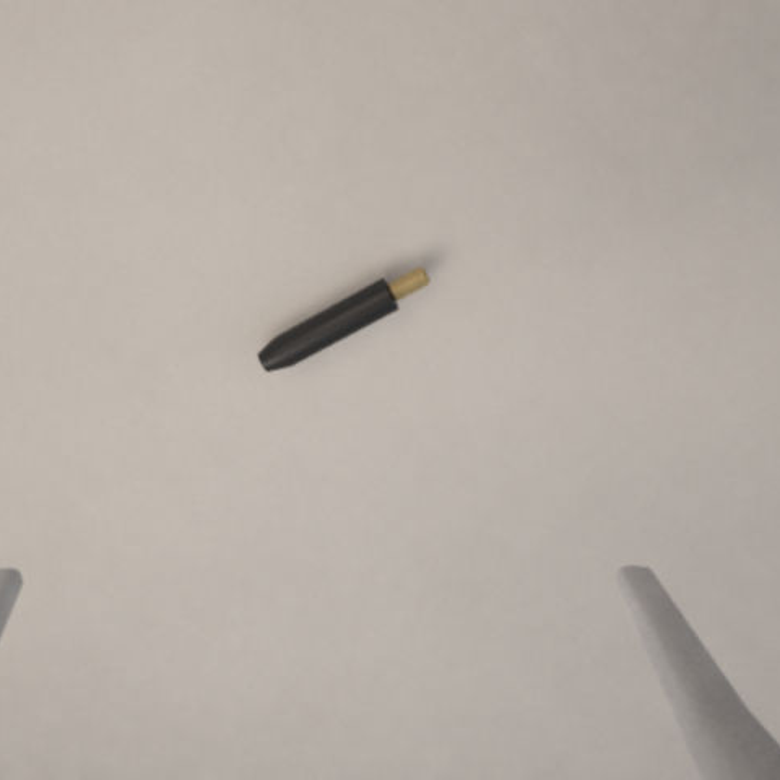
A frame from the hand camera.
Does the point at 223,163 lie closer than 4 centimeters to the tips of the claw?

No.

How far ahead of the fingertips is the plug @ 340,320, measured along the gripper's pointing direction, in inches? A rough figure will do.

The plug @ 340,320 is 3 inches ahead.

